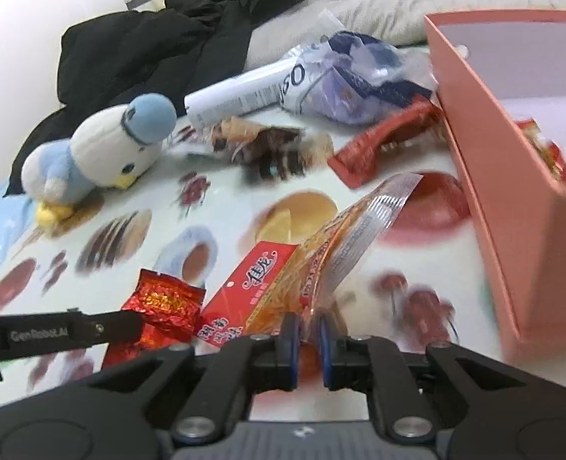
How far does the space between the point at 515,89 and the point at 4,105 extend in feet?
5.623

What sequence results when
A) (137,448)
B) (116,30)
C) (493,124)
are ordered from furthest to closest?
1. (116,30)
2. (493,124)
3. (137,448)

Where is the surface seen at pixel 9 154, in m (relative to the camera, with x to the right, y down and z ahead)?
(-1.147, -0.315, 1.202)

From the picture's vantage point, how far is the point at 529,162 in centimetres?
11.6

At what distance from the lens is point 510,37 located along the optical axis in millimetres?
315

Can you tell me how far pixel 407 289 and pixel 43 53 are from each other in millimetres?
1952

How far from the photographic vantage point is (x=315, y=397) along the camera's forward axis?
0.627ft

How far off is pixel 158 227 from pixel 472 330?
0.314m

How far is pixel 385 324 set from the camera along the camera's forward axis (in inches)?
8.50

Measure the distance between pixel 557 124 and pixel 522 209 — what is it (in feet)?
0.921

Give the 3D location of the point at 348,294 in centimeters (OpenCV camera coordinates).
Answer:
(4.4, 4.3, 24.3)

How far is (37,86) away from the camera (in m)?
1.367

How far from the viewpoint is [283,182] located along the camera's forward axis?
37.0cm

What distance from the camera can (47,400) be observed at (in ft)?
0.185

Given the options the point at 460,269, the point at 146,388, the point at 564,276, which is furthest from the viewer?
the point at 460,269

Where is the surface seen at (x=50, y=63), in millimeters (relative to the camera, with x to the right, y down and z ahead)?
(-1185, -835, 1454)

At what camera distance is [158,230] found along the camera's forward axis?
37.4cm

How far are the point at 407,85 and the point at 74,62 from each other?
2.130ft

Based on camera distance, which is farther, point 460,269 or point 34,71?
point 34,71

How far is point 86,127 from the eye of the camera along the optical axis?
1.379ft

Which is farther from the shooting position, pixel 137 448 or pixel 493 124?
pixel 493 124

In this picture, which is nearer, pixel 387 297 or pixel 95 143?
pixel 387 297

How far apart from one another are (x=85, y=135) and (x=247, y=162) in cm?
22.0
